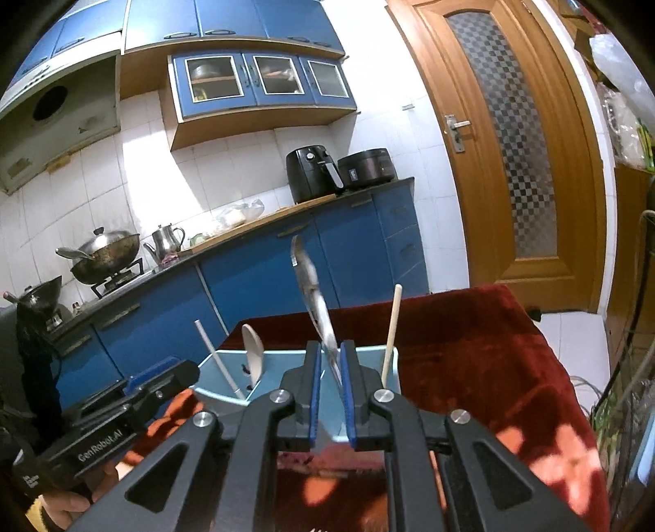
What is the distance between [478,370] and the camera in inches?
9.14

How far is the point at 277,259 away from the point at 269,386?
666 mm

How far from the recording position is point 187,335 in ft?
2.122

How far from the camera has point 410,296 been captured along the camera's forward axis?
1440mm

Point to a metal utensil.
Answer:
(313, 299)

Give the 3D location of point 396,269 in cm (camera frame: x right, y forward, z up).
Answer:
(37.4, 132.8, -1.9)

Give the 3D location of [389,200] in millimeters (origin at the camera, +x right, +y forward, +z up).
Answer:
(323, 1267, 347)

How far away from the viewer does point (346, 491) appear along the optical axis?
15.3cm

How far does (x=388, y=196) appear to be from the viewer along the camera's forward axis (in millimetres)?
1265

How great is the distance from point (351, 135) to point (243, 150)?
2.403ft

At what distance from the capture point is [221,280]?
724 mm

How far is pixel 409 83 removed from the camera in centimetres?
109.6

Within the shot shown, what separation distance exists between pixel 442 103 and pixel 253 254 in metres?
1.045

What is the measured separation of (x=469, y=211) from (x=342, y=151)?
0.998m

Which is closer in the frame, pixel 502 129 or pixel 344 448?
pixel 344 448

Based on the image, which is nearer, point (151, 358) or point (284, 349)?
point (284, 349)

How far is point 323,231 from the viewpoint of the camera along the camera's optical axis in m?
0.986

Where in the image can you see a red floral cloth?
[483, 352]

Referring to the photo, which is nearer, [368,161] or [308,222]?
[308,222]
